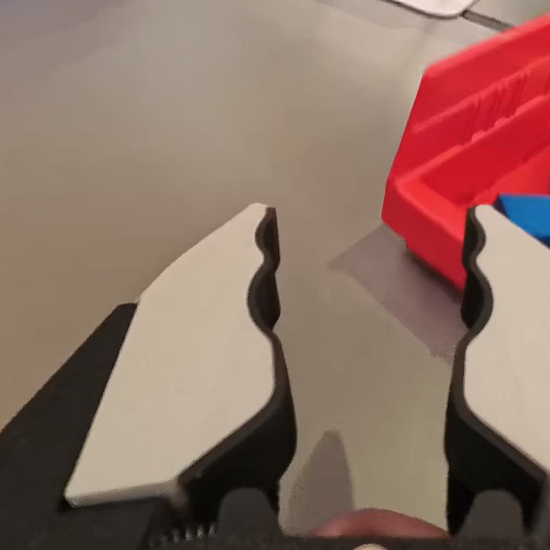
Q: Between the red bin @ (515, 70) and point (317, 53), how far is it? Answer in millimeters.
A: 202
Q: How far does the camera sit from the red bin @ (515, 70)? Answer in millimeters.
A: 229
Q: From this vantage point, how far off is point (155, 88)? Answer in millimeters.
A: 352
Q: What's the camera depth reading for point (317, 53)? Answer in millimeters.
A: 393
Q: Which has more distance from the camera: point (191, 72) or point (480, 350)?
A: point (191, 72)
Q: Which is closer to where the photo was taken from, point (547, 311) or point (140, 87)?
A: point (547, 311)
Q: Can you tell how far point (410, 86) is from the camera? Answer in millimeters.
A: 367
Q: how far is it point (140, 87) to point (191, 72)
Answer in millimeters.
A: 39
